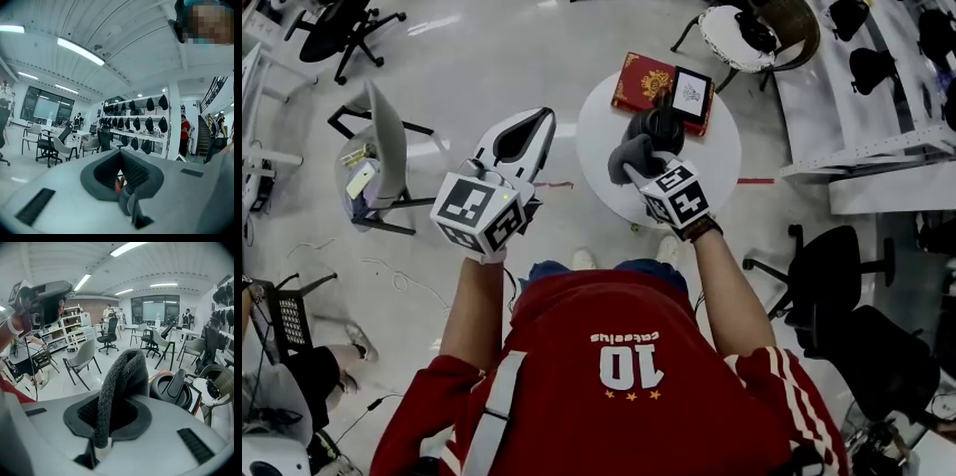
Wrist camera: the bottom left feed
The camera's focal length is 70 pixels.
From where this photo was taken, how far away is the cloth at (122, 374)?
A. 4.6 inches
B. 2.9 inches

B

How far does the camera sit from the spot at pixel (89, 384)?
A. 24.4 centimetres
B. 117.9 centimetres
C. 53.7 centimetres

B

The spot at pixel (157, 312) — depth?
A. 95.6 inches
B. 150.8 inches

B

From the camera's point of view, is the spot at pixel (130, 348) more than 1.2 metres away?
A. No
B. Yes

B

